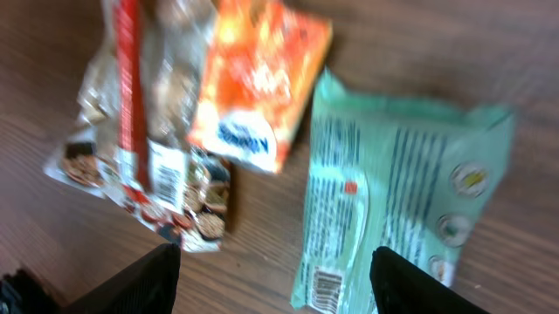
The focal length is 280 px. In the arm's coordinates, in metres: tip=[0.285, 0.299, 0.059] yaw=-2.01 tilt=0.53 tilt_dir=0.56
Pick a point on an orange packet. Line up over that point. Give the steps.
Orange packet: at (266, 52)
Going straight down, the gripper lands at: (319, 216)
Gap right in the picture ≈ -0.026 m
Gap up in the picture ≈ 0.076 m
Picture right, in the arm's axes = (cos(yaw), sin(yaw)) = (cos(-2.01), sin(-2.01)) = (-0.425, -0.905)
Picture up, in the arm's axes = (-sin(yaw), cos(yaw)) = (0.905, -0.425)
Move = gap right * picture right + gap up * picture up = -0.026 * (-0.425, -0.905) + 0.076 * (0.905, -0.425) = (0.080, -0.009) m
Target = tip + move = (0.285, 0.299) + (0.080, -0.009) = (0.365, 0.290) m
Length of the move = sqrt(0.080^2 + (-0.009)^2) = 0.081 m
Already lined up (within 0.02 m)? 0.081 >= 0.02, so no
